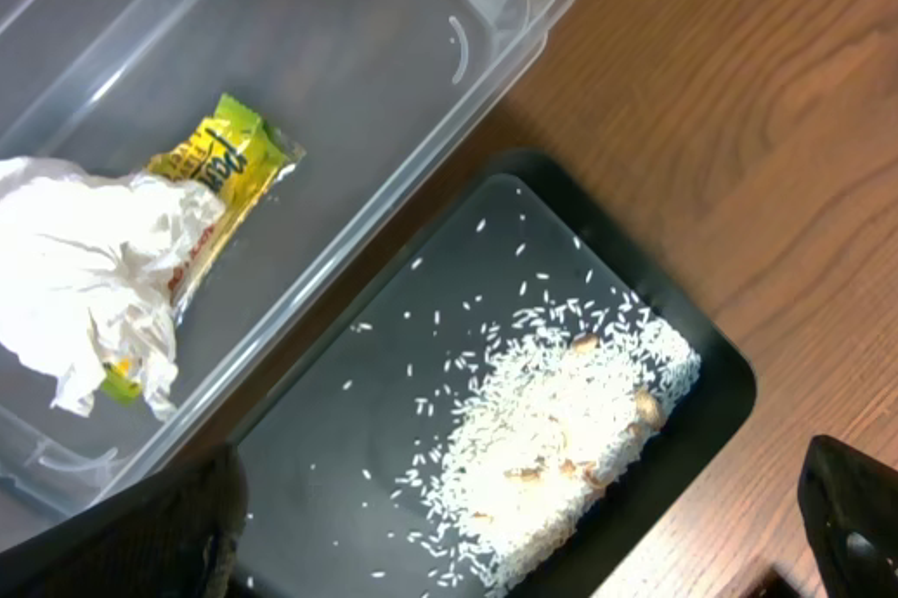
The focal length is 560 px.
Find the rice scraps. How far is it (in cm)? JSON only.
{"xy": [552, 427], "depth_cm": 30.8}
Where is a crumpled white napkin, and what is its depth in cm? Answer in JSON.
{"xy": [84, 269], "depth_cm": 21.9}
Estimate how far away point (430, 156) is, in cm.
27.8
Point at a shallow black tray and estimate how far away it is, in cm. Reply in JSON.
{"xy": [704, 385], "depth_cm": 32.2}
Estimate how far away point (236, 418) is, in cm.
27.7
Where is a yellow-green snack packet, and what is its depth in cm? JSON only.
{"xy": [231, 155], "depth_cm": 24.6}
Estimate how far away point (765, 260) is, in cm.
32.9
